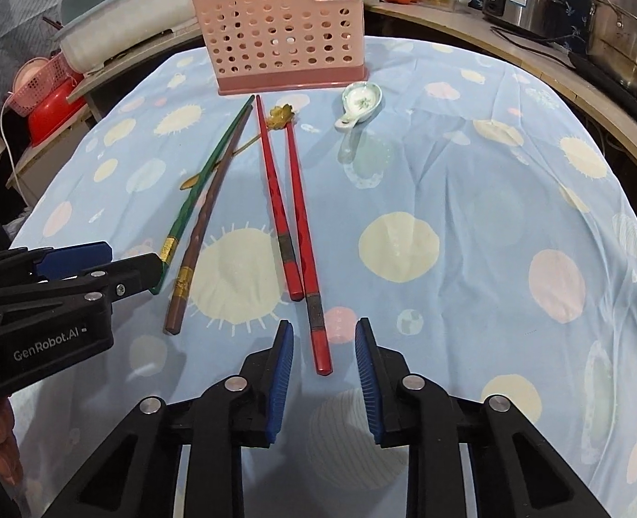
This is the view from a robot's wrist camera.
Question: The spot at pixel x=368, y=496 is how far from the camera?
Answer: The camera is 8.9 centimetres from the spot at pixel x=368, y=496.

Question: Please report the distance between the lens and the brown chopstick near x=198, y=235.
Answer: It's 17.2 centimetres away.

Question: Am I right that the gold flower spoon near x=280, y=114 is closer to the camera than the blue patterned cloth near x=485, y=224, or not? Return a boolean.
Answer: False

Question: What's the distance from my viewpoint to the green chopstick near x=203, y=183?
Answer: Around 20.3 centimetres.

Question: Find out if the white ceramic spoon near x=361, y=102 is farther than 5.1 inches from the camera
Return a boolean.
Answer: True

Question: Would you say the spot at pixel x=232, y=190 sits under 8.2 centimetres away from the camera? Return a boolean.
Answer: False

